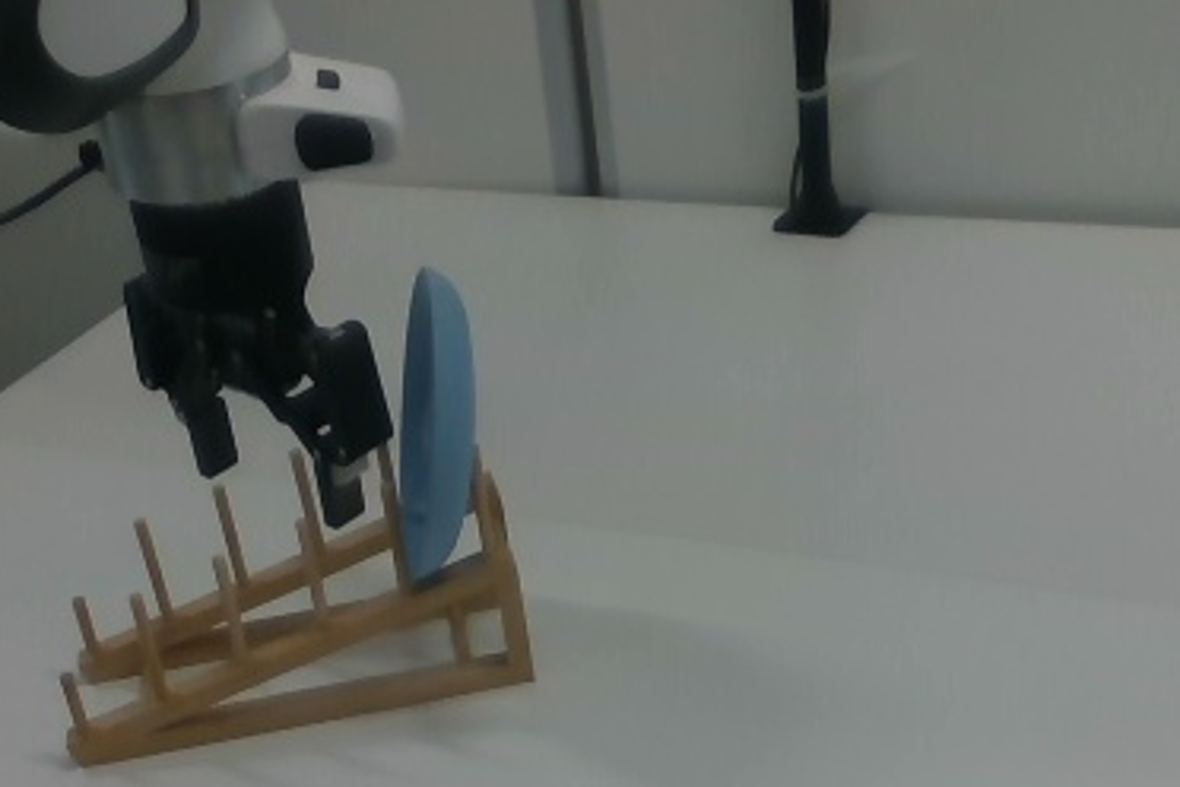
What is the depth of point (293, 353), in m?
0.86
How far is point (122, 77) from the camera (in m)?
0.73
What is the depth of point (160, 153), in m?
0.80
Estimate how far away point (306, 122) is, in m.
0.81
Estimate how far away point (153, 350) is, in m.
0.93
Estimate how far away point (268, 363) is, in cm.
87.5
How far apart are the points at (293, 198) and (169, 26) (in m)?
0.12
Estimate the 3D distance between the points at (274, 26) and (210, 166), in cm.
6.5
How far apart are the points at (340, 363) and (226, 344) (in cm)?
7.0
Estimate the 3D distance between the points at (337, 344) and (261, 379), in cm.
4.7
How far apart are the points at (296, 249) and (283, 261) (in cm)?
1.0
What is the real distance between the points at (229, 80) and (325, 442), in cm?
16.9
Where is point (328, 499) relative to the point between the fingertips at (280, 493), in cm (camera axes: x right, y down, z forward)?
2.8, 0.6, -4.5
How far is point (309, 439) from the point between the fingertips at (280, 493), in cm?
6.9
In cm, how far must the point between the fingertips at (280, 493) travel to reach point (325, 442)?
7.3
